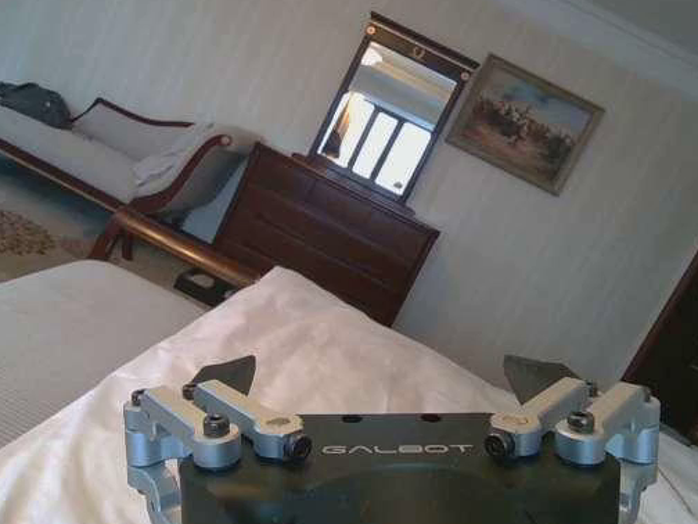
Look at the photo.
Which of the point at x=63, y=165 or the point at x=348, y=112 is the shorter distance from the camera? point at x=63, y=165
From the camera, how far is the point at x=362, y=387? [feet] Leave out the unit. 3.6
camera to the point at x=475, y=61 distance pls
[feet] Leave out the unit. 10.8
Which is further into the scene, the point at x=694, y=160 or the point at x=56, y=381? point at x=694, y=160
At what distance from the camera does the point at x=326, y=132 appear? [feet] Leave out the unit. 11.1
